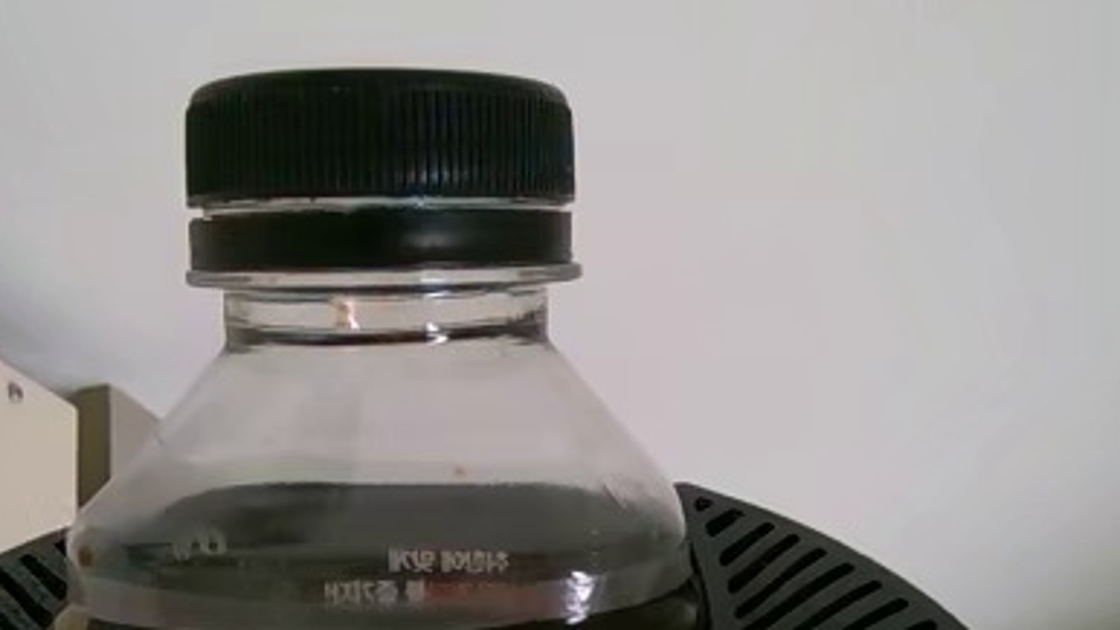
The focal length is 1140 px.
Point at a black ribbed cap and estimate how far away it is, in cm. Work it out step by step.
Position in the image: (280, 135)
Opposite edges: (379, 70), (380, 195)
Apparent size = sqrt((380 - 379)**2 + (195 - 70)**2) = 125 px
Physical size ~ 1.1 cm
Distance from the camera = focal length * physical size / apparent size = 1140 * 1.1 / 125 = 10.0 cm
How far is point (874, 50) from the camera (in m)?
0.548
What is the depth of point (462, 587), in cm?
9.0
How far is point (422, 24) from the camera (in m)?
0.515
